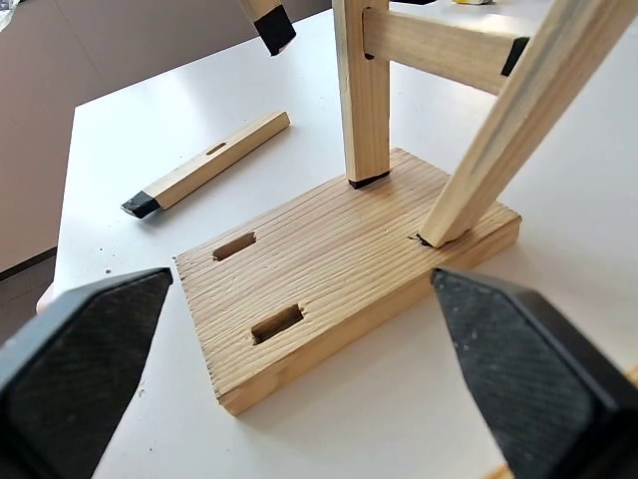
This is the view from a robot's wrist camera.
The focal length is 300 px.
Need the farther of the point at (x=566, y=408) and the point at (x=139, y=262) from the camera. the point at (x=139, y=262)
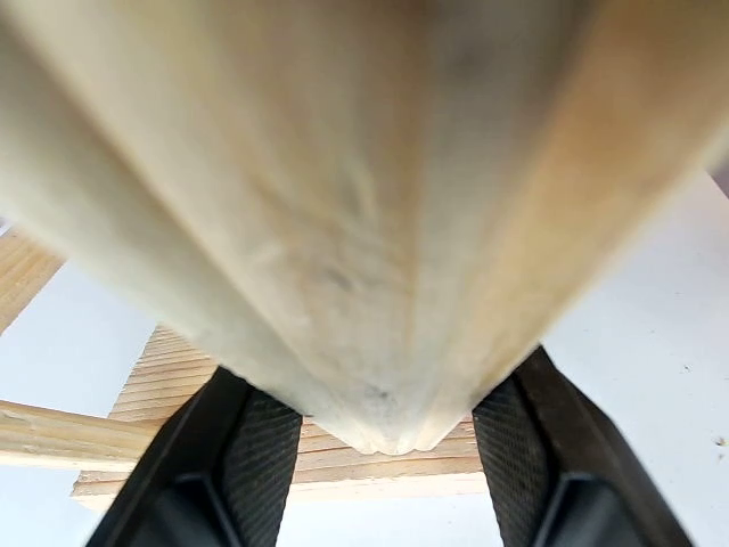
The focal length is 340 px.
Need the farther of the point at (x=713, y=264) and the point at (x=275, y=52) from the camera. the point at (x=713, y=264)
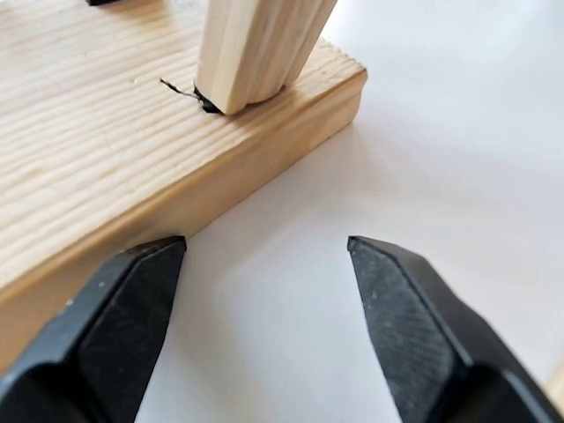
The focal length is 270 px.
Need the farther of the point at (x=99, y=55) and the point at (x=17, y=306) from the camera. the point at (x=99, y=55)
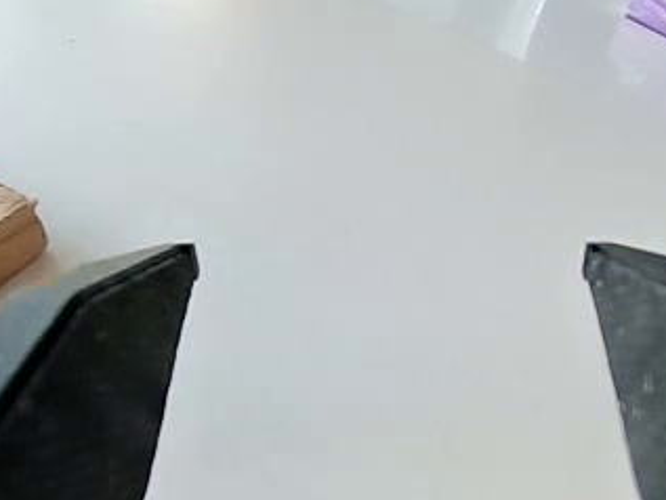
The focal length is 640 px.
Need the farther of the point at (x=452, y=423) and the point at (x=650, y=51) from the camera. the point at (x=650, y=51)
